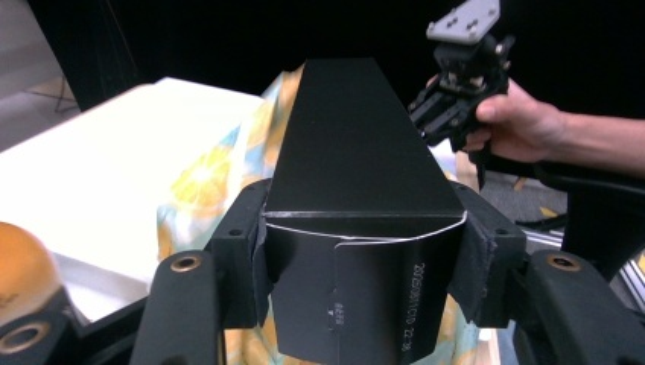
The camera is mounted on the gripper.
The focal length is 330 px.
(1) Does the spot at pixel (473, 25) lie beyond 610 millimeters of the camera? Answer in JSON.
Solution: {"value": false}
(2) What is the distance between the camera and the spot at pixel (539, 85) in millimetres? Answer in JSON.
Solution: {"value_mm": 926}
(3) How far are the spot at pixel (44, 78) and the spot at pixel (327, 274) from each other in millimetres? Answer in JSON.
Solution: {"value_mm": 1908}
(4) Less than 2300 millimeters from the camera: is that where the spot at pixel (171, 40) is? Answer in JSON.
Solution: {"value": true}
